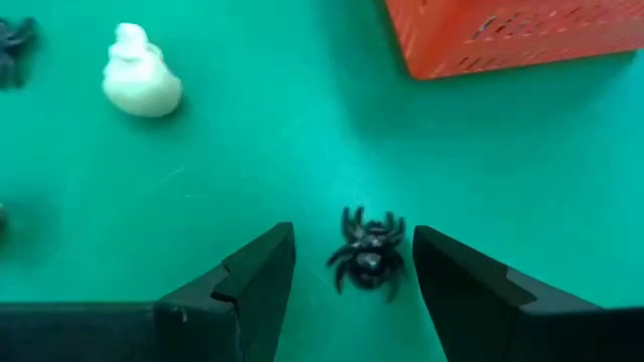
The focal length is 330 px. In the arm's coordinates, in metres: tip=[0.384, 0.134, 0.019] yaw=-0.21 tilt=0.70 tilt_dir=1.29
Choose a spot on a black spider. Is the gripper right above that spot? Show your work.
Black spider: at (369, 252)
Spot straight below the gripper: (353, 241)
Gap right in the image ≈ 0.005 m
Gap up in the image ≈ -0.004 m
Image right, in the arm's axes = (cos(yaw), sin(yaw)) = (cos(-0.21), sin(-0.21)) = (0.978, -0.208)
Image up, in the arm's axes = (-sin(yaw), cos(yaw)) = (0.208, 0.978)
Move = gap right × image right + gap up × image up = 0.005 × (0.978, -0.208) + (-0.004) × (0.208, 0.978) = (0.004, -0.005) m
Target = tip + move = (0.384, 0.134) + (0.004, -0.005) = (0.388, 0.129) m
Distance to move = √(0.004² + (-0.005)²) = 0.006 m
Lined up (within 0.02 m)? 0.006 < 0.02, so yes
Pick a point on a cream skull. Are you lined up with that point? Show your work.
Cream skull: at (142, 74)
Spot straight below the gripper: (353, 241)
Gap right in the image ≈ -0.072 m
Gap up in the image ≈ 0.049 m
Image right, in the arm's axes = (cos(yaw), sin(yaw)) = (cos(-0.21), sin(-0.21)) = (0.978, -0.208)
Image up, in the arm's axes = (-sin(yaw), cos(yaw)) = (0.208, 0.978)
Move = gap right × image right + gap up × image up = -0.072 × (0.978, -0.208) + 0.049 × (0.208, 0.978) = (-0.060, 0.063) m
Target = tip + move = (0.384, 0.134) + (-0.060, 0.063) = (0.324, 0.197) m
Distance to move = √((-0.060)² + 0.063²) = 0.087 m
Lined up (within 0.02 m)? 0.087 ≥ 0.02, so no
